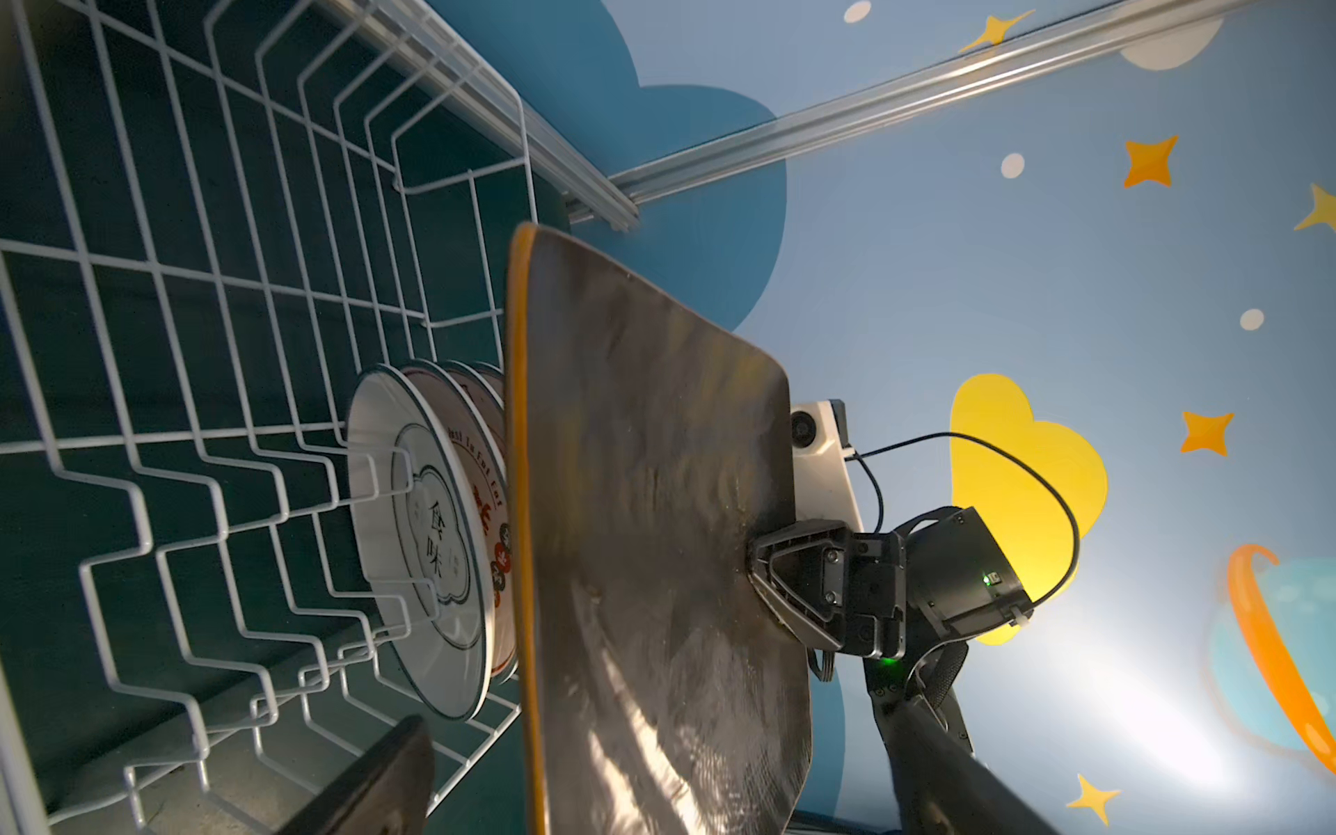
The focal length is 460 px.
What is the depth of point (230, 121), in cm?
27.4
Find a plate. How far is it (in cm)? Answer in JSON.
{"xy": [419, 529], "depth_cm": 30.1}
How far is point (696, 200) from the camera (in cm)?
69.8
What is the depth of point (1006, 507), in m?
0.642
